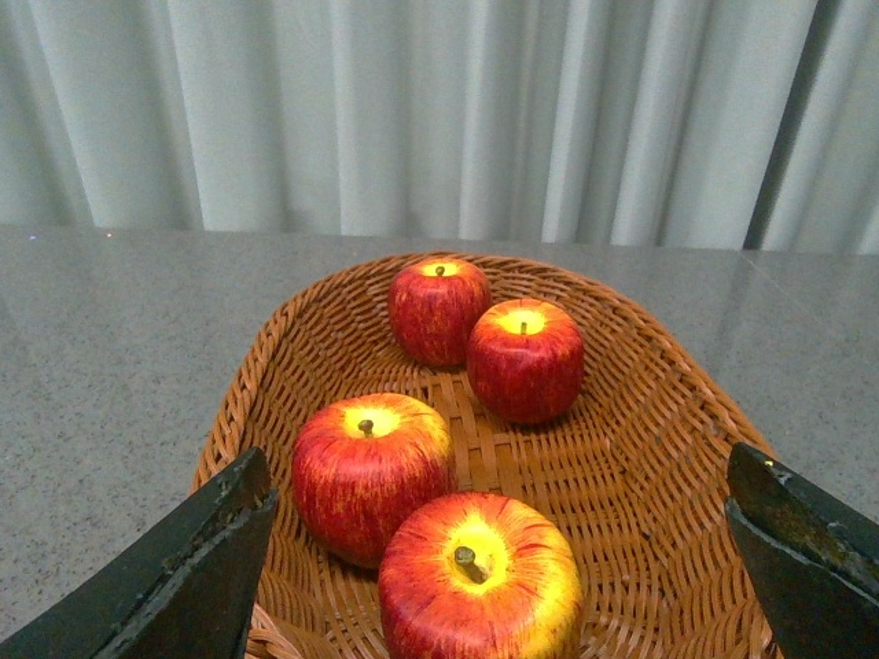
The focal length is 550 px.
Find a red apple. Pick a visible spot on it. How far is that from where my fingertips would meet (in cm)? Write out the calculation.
Where the fingertips would meet: pixel (486, 453), depth ≈ 10.2 cm
Red apple: pixel (437, 295), depth ≈ 34.6 cm
Forward = object depth − fingertip depth = 34.6 − 10.2 = 24.4 cm
Right of the fingertips ≈ -1.0 cm
Down from the fingertips ≈ -4.8 cm
Distance = √(forward² + right² + down²) = √(24.4² + (-1.0)² + (-4.8)²) = 24.9 cm
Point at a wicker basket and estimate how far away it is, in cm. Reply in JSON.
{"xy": [626, 472], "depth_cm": 29.4}
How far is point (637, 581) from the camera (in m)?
0.238
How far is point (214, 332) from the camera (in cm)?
44.9
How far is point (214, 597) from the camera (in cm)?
8.0
